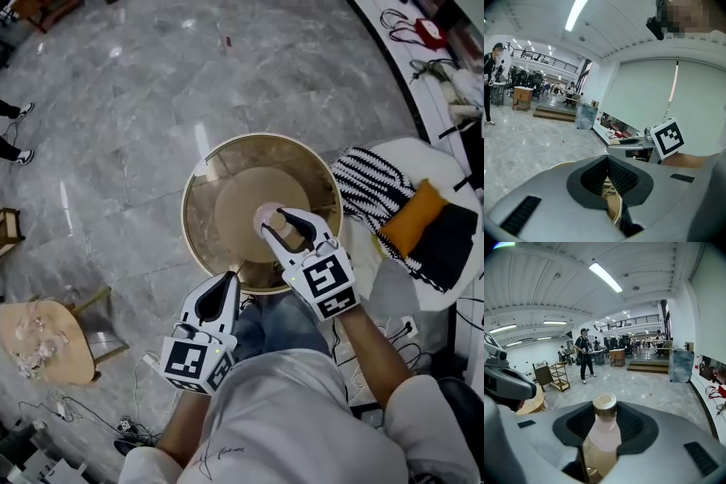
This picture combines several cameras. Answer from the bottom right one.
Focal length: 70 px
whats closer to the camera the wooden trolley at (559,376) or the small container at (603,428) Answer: small container
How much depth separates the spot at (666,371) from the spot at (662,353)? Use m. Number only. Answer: 1.2
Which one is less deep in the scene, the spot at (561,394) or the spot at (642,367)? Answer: spot at (561,394)
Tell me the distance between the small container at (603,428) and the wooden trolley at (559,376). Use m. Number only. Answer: 1.7
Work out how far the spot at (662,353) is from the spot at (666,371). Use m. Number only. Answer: 1.8
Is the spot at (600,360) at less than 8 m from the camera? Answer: yes
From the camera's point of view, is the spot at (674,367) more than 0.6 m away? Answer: yes
